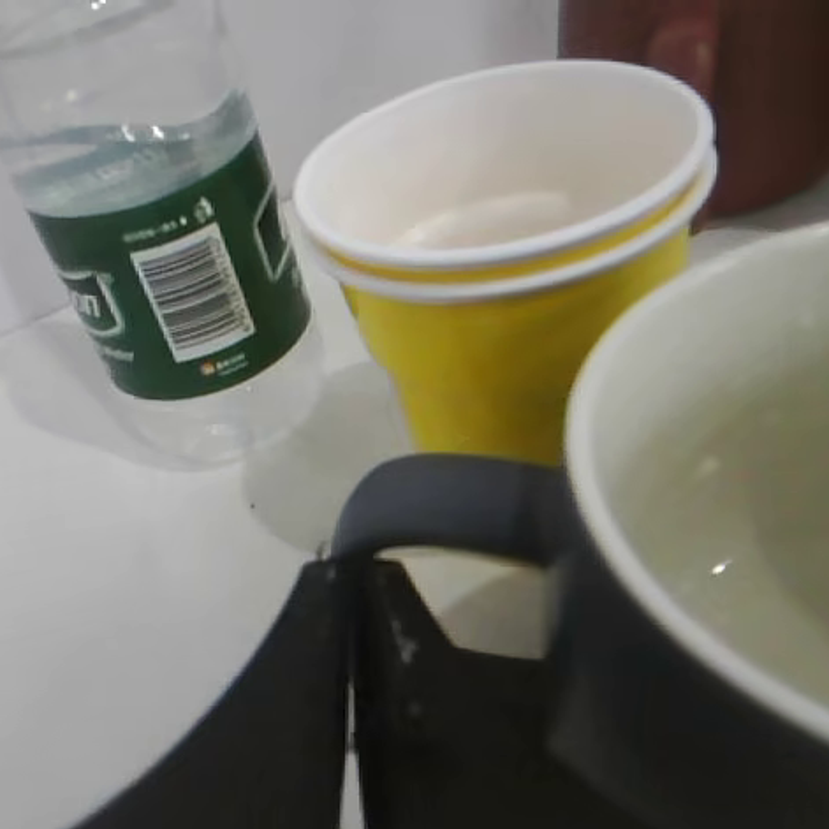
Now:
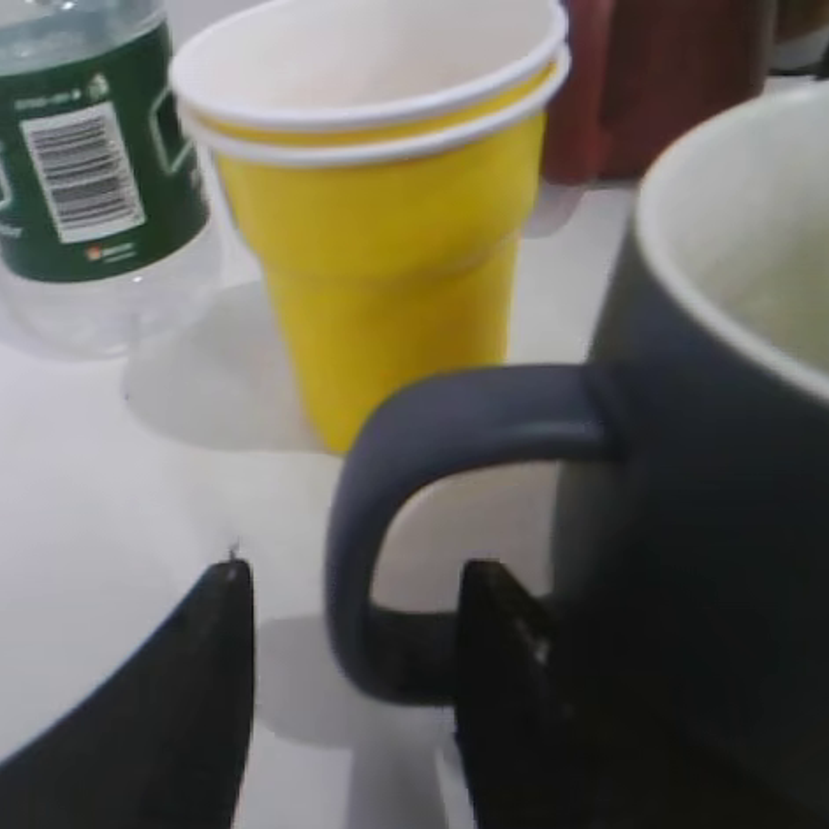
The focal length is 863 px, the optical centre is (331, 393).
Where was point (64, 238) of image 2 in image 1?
[177, 357]
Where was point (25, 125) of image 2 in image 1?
[135, 256]
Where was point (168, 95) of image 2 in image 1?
[267, 205]
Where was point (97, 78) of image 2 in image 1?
[202, 201]
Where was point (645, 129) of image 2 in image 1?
[747, 163]
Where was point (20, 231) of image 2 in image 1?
[132, 355]
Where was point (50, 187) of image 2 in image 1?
[162, 312]
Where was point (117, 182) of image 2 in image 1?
[226, 297]
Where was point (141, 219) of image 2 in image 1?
[251, 329]
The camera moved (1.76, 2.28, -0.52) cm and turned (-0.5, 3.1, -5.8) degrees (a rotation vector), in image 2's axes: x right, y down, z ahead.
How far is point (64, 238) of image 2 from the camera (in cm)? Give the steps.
In image 1: (177, 357)
Lens distortion: small
Without the rotation = (177, 357) rotated by (0.5, -3.1, 5.8) degrees = (133, 331)
Parallax in y = 331 − 238 = 93 px
Pixels from centre = 331 − 393 = -62 px
Depth = (focal length × move down − pixels from centre × move ahead) / parallax = (863 × 2.28 − (-62) × (-0.52)) / 93 = (1967.64 − 32.24) / 93 = 1935.4 / 93 = 20.8 cm
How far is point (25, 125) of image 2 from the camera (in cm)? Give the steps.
In image 1: (135, 256)
Lens distortion: small
Without the rotation = (135, 256) rotated by (0.5, -3.1, 5.8) degrees = (101, 225)
Parallax in y = 225 − 125 = 100 px
Pixels from centre = 225 − 393 = -168 px
Depth = (focal length × move down − pixels from centre × move ahead) / parallax = (863 × 2.28 − (-168) × (-0.52)) / 100 = (1967.64 − 87.36) / 100 = 1880.28 / 100 = 18.8 cm
